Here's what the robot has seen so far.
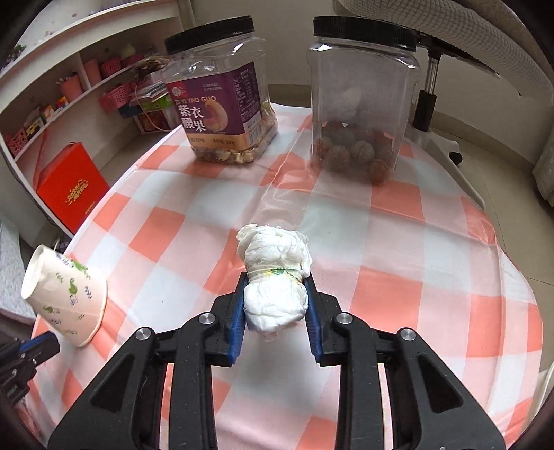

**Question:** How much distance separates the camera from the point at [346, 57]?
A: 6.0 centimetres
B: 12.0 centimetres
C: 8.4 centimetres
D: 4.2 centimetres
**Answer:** B: 12.0 centimetres

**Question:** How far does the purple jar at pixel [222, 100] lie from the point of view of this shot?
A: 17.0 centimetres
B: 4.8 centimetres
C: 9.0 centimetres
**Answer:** A: 17.0 centimetres

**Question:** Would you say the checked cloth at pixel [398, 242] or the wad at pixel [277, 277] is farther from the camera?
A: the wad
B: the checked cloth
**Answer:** B: the checked cloth

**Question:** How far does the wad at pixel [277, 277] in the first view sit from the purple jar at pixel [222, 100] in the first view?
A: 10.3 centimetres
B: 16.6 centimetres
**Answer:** B: 16.6 centimetres

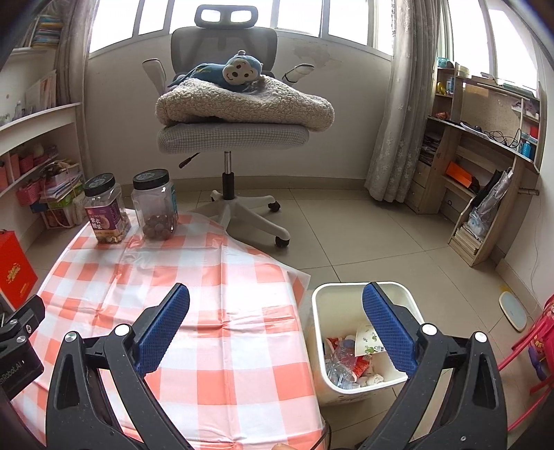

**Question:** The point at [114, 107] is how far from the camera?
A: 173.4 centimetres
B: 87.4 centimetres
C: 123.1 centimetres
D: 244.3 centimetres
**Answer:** B: 87.4 centimetres

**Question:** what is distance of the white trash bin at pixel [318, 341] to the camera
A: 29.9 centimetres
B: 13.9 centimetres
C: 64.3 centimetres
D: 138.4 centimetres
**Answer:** A: 29.9 centimetres

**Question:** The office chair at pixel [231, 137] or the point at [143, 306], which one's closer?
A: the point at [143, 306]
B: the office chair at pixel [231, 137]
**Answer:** A: the point at [143, 306]

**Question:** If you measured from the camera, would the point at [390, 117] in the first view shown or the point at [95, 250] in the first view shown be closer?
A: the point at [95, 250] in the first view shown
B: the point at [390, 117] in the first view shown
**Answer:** B: the point at [390, 117] in the first view shown

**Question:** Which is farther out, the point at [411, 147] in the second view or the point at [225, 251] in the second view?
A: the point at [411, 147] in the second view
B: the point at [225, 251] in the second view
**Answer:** A: the point at [411, 147] in the second view

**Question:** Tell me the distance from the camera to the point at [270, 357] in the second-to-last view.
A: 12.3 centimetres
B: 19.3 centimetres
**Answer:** A: 12.3 centimetres

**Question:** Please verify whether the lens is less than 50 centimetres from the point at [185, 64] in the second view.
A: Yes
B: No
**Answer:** B: No

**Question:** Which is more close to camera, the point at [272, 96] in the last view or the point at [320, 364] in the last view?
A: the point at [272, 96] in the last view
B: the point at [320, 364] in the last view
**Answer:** B: the point at [320, 364] in the last view

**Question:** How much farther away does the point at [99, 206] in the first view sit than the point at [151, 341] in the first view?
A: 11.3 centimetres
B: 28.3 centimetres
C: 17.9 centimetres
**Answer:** C: 17.9 centimetres

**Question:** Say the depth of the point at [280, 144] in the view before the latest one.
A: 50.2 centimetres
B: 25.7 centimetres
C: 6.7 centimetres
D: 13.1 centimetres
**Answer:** B: 25.7 centimetres

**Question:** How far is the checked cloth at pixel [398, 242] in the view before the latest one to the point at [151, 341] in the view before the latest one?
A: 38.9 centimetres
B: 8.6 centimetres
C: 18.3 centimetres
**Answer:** C: 18.3 centimetres

